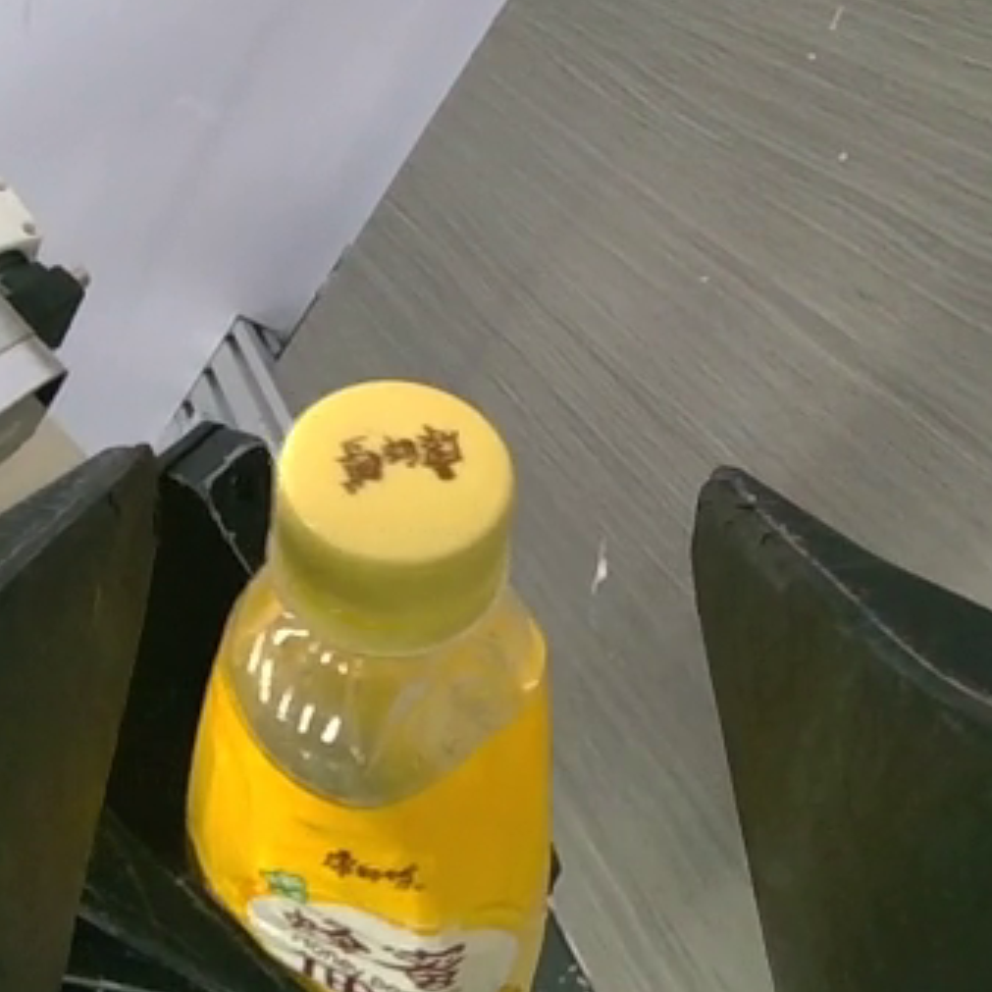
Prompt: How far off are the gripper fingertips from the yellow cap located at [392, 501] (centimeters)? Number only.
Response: 0.5

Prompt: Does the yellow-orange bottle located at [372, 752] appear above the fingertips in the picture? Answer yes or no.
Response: no

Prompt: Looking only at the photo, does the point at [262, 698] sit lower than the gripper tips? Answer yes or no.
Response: yes

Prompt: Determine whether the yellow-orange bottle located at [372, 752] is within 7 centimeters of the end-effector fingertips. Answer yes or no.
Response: yes

